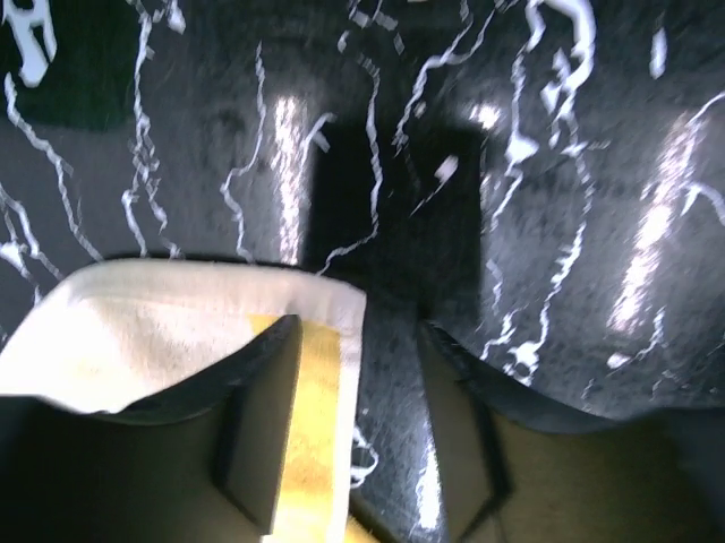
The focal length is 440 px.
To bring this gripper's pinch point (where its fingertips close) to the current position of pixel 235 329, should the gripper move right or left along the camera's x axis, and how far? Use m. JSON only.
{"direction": "left", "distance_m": 0.042}

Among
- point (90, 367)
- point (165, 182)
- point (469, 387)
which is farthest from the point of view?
point (90, 367)

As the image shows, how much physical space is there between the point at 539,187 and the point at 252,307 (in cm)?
9.7

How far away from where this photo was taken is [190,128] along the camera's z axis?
12.9 cm

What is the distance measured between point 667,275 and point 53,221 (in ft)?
0.653

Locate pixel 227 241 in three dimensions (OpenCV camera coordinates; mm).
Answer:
(-45, -11, 144)

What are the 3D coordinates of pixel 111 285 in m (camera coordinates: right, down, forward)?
(-0.084, 0.003, 0.147)

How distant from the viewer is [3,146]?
13.6cm

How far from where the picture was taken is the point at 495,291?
14.4 centimetres

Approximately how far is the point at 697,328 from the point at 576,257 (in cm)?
5.0

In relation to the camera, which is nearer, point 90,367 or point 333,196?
point 333,196

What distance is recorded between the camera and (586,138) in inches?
4.79

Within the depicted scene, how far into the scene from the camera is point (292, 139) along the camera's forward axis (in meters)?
0.128

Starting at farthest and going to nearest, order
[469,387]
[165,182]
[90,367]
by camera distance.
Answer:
[90,367] > [165,182] > [469,387]

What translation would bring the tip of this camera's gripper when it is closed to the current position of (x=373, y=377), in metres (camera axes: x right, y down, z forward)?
(0.005, 0.018, 0.013)

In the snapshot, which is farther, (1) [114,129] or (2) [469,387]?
(1) [114,129]

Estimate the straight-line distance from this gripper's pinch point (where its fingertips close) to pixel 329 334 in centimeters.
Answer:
1.0

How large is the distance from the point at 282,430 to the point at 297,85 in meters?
0.096

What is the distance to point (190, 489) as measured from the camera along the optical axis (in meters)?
0.060

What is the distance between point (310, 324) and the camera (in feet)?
0.487

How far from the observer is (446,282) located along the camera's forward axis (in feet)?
0.471

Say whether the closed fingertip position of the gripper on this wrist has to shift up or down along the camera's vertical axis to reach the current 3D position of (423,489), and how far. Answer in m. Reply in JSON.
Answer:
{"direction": "down", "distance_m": 0.071}

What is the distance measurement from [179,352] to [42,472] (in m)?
0.121

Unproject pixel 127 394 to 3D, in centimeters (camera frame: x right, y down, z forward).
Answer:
(-8.9, 4.5, 16.6)

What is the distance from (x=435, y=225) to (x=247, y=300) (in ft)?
0.215

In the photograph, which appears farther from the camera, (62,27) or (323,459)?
(323,459)

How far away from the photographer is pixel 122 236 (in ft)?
0.479
